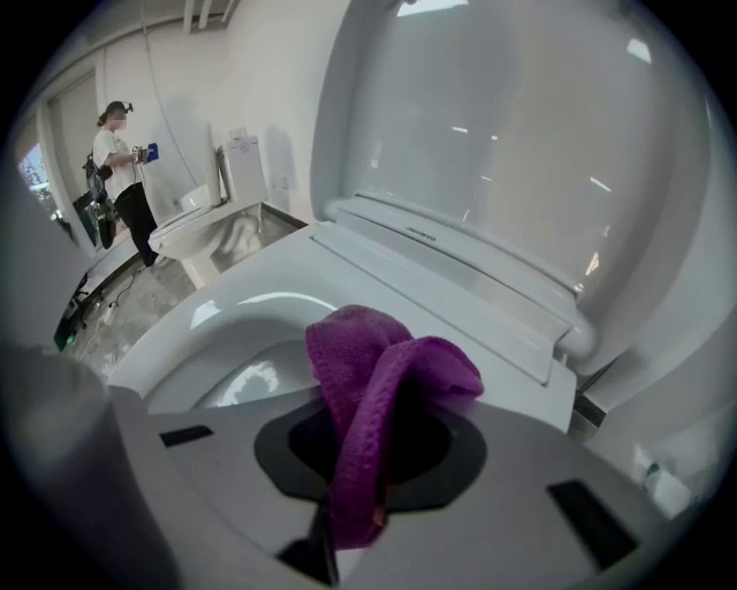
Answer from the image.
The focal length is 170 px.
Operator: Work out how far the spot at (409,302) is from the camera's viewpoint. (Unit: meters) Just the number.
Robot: 0.158
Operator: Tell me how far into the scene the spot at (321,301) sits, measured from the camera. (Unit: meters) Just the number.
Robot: 0.165
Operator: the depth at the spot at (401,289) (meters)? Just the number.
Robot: 0.167
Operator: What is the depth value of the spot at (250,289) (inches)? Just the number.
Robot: 6.7
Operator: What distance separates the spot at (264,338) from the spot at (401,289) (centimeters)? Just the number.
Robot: 16.9
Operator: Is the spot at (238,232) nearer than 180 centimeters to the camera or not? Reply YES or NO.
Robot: YES
